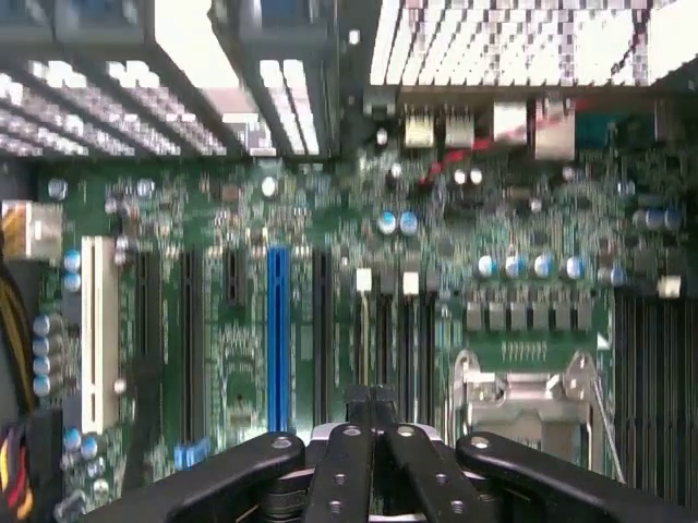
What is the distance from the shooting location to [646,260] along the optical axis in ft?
0.659

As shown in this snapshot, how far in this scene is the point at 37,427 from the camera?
0.606 feet

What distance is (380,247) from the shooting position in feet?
0.666

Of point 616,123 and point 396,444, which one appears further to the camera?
point 616,123

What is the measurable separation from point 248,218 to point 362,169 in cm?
5.9

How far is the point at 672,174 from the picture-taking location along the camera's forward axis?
206 mm

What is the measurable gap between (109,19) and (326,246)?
0.126m

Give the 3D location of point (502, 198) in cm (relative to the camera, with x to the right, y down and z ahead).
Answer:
(7.3, -3.2, 20.4)

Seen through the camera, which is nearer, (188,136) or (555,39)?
(555,39)

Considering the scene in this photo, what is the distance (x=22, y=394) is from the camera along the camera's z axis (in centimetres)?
19.5

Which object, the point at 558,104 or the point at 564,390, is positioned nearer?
the point at 558,104

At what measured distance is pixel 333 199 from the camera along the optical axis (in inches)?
8.01

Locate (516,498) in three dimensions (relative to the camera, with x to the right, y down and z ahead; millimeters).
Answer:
(37, 51, 94)

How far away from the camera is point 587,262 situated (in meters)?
0.204

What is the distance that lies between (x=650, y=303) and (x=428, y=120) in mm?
137

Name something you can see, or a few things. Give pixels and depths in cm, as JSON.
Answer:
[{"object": "silver processor socket", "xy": [524, 382], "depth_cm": 20.1}, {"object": "motherboard", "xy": [524, 218], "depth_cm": 20.4}]

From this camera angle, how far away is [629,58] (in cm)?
14.4
